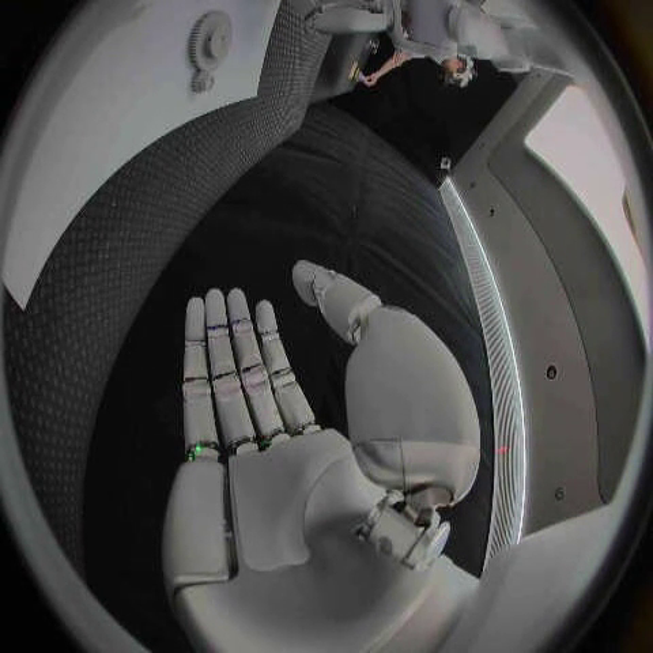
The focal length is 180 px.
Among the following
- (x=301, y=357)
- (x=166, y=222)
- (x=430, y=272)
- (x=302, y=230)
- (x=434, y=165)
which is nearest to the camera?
(x=166, y=222)

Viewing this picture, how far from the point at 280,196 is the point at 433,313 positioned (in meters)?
1.086

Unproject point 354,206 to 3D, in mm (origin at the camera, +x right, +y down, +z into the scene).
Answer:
(217, -633, 1112)

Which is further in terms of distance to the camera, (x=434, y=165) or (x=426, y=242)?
(x=434, y=165)

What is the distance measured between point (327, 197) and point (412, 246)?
0.706m

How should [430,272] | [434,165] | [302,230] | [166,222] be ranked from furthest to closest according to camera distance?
1. [434,165]
2. [430,272]
3. [302,230]
4. [166,222]

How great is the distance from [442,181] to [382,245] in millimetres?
2535

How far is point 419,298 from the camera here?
1.060 m

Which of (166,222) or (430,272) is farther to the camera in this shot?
(430,272)

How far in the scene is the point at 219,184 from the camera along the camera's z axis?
27.2cm

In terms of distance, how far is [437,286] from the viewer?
1.208m

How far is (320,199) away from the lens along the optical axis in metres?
1.001

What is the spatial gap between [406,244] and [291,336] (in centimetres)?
104.9

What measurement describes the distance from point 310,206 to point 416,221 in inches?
42.43

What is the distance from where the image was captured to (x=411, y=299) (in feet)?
3.337

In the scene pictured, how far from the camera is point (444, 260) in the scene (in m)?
1.416

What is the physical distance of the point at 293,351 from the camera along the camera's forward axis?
63.2 centimetres

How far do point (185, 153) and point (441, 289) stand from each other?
152.9cm

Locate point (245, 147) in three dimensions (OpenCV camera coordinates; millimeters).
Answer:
(-156, -292, 291)

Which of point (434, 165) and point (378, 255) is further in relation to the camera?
point (434, 165)

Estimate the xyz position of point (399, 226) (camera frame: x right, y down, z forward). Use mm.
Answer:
(597, -608, 1263)

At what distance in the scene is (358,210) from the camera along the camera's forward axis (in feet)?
3.657

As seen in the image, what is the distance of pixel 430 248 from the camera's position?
4.516 ft
